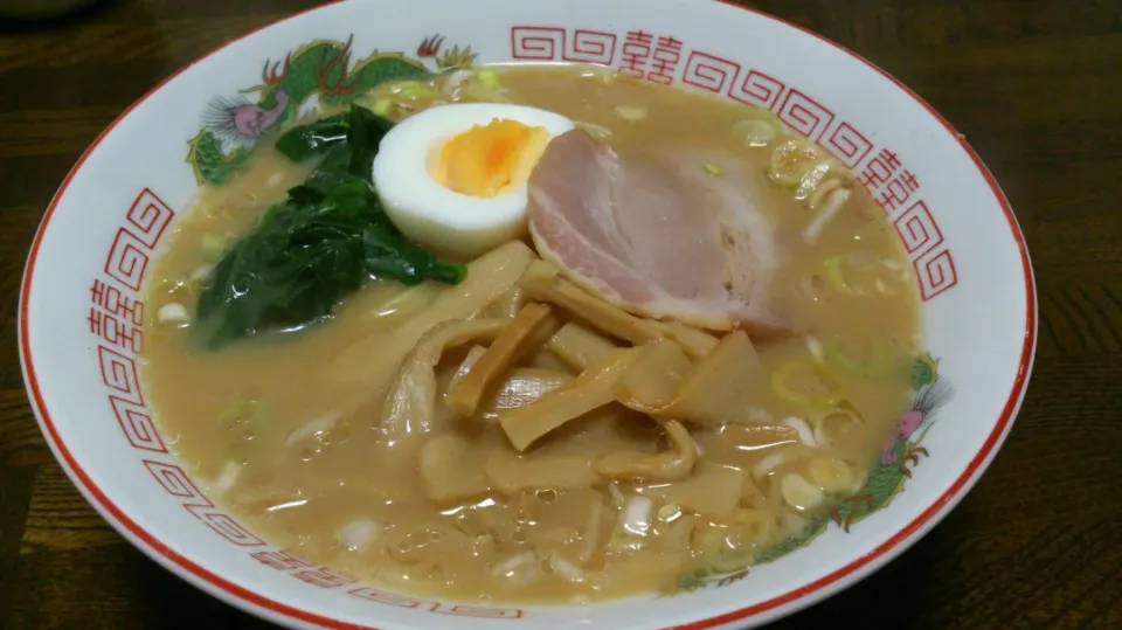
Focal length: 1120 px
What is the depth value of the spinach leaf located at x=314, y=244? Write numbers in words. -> two hundred seventy-one millimetres
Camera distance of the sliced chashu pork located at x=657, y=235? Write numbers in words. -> two hundred sixty-two millimetres
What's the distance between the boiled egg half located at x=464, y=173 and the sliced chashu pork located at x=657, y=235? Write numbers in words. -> fifty-two millimetres
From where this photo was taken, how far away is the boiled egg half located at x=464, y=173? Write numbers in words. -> two hundred seventy-eight millimetres
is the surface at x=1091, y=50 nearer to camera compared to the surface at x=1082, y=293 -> no
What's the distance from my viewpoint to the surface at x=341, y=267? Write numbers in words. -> two hundred sixty-five millimetres
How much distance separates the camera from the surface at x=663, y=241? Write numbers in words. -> two hundred sixty-one millimetres
